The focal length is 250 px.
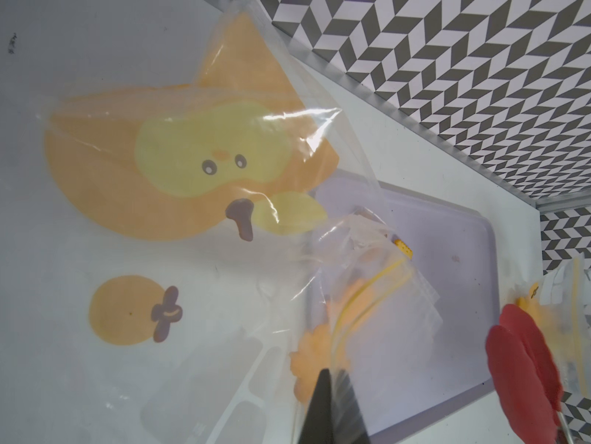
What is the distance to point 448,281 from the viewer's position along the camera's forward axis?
14.70 inches

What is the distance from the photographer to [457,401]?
33.7 cm

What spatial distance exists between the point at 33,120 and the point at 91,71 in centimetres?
4.8

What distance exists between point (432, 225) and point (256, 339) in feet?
1.014

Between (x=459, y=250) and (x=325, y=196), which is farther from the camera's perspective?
(x=459, y=250)

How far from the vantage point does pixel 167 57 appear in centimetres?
21.5

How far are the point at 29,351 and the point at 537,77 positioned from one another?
541 millimetres

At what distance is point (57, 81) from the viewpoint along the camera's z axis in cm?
18.0

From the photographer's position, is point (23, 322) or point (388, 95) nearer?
point (23, 322)

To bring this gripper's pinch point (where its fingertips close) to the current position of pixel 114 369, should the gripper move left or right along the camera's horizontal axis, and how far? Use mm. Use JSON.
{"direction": "left", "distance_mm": 125}

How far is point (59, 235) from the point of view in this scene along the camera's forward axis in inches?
6.51

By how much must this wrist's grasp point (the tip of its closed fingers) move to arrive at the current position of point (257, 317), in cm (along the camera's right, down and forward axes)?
(-4.0, 2.4, 12.4)

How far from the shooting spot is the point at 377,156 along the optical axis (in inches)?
13.20

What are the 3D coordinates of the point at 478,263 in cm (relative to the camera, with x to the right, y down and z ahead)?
(33.5, 7.1, 42.8)

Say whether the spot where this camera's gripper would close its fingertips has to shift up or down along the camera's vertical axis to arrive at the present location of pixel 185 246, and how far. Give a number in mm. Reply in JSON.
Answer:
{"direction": "up", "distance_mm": 36}

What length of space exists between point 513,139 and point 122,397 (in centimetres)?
60.1

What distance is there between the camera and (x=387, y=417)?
27.5 centimetres

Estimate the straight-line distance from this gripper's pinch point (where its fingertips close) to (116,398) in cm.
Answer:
15.3

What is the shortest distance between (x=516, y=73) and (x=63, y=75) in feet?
1.488

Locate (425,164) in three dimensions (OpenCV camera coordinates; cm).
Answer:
(21.1, -8.7, 39.0)

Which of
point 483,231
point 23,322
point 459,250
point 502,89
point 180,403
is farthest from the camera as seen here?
point 483,231

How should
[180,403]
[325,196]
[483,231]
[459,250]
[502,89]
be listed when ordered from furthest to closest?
1. [483,231]
2. [459,250]
3. [502,89]
4. [325,196]
5. [180,403]

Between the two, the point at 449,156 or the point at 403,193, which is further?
the point at 449,156

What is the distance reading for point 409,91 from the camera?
0.340 m

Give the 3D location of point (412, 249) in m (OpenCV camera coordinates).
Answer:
(0.168, 0.038, 0.341)

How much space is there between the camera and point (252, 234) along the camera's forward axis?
0.723ft

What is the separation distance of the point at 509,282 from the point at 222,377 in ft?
1.936
